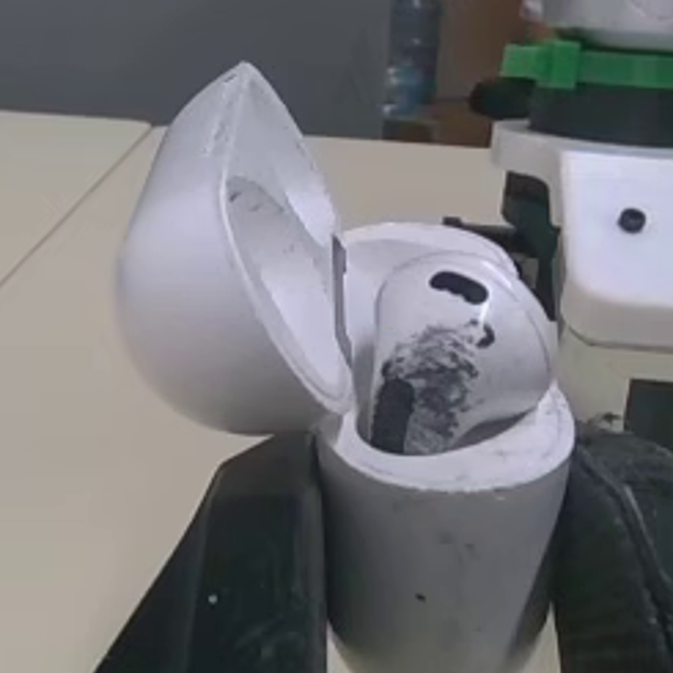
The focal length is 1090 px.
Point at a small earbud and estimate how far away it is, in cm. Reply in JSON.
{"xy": [462, 333], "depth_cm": 8.3}
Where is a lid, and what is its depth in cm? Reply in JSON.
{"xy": [229, 265], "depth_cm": 7.9}
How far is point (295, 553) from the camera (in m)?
0.072
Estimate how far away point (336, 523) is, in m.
0.082
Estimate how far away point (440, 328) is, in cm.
8.4
